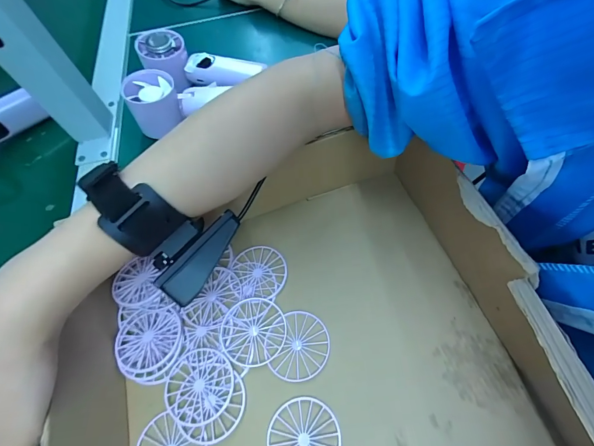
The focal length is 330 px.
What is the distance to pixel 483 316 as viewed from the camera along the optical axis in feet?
0.826

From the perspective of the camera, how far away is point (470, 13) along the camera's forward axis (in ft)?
0.551

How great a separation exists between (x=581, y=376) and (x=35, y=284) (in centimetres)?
29.5

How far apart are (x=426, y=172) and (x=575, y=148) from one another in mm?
119

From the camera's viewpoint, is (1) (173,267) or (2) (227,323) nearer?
(1) (173,267)

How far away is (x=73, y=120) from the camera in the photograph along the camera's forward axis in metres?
0.368

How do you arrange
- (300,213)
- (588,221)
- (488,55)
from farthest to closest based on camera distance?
1. (300,213)
2. (588,221)
3. (488,55)

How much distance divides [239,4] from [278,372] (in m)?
0.523

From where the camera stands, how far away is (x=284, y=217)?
0.318 metres

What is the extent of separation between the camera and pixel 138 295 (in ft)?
0.941

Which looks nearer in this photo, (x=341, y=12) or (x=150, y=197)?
(x=150, y=197)

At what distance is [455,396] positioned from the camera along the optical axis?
0.760 ft

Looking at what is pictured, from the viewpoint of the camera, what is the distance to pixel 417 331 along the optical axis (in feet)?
0.867

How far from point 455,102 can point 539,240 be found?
0.143 meters

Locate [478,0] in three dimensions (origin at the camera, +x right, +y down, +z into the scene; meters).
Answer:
(0.098, -0.120, 0.166)

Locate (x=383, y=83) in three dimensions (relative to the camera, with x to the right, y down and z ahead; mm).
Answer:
(56, -89, 203)

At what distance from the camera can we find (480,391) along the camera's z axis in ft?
0.754

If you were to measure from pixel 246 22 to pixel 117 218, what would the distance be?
17.37 inches

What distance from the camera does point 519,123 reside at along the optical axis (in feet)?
0.565

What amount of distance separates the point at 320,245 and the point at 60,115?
310 mm

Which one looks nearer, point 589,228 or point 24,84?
point 589,228

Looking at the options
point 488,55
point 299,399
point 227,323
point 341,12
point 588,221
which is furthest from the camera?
point 341,12

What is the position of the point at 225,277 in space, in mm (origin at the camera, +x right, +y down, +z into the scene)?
(-62, 47, 290)
